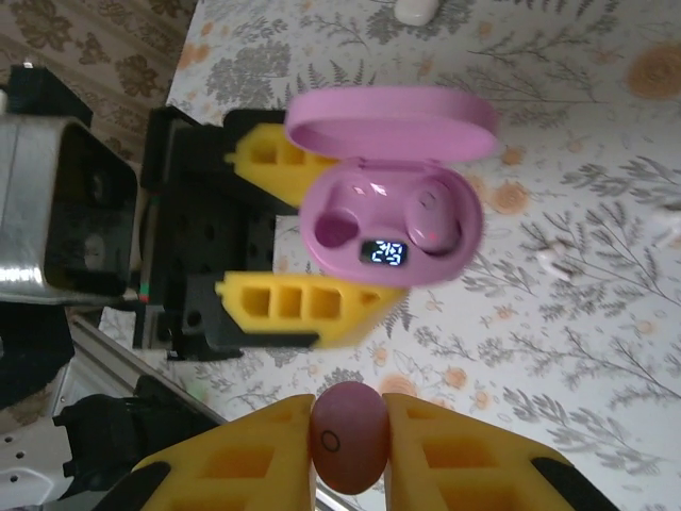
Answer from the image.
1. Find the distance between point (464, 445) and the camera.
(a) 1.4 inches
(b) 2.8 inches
b
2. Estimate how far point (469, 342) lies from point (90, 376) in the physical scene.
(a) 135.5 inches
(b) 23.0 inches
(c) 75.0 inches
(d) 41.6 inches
b
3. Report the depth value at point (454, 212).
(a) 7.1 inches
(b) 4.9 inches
b
